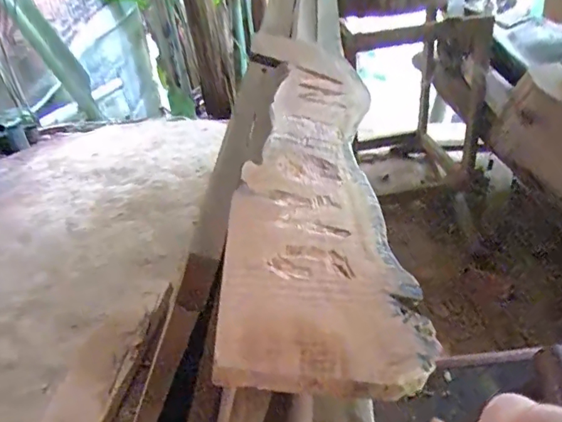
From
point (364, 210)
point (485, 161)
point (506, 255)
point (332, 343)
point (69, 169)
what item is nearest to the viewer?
point (332, 343)

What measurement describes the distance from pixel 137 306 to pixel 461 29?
132.4cm

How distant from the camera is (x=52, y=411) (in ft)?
3.769

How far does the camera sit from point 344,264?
1.091 ft

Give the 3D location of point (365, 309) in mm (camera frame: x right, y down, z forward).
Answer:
(53, 61, 301)

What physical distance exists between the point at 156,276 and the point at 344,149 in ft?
3.858

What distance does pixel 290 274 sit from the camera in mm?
317

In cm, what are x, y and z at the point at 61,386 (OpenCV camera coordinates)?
(-54.2, 43.4, 120.5)

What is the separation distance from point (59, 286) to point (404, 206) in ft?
3.808

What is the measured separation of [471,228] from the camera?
5.974 feet

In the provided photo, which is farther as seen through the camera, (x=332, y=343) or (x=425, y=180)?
(x=425, y=180)

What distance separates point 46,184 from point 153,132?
20.76 inches

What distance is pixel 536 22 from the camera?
1514 millimetres

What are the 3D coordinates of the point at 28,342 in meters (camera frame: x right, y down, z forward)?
(-0.677, 0.352, 1.306)

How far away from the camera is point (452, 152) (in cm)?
212.0

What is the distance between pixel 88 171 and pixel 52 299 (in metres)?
0.793

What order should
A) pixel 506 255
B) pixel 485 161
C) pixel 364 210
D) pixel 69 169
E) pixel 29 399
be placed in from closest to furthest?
pixel 364 210 < pixel 29 399 < pixel 506 255 < pixel 485 161 < pixel 69 169

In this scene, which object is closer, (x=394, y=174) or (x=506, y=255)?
(x=506, y=255)

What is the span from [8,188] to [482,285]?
198.9cm

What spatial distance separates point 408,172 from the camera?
6.234ft

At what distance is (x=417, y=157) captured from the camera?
2.085 m

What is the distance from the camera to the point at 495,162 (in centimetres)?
186.2
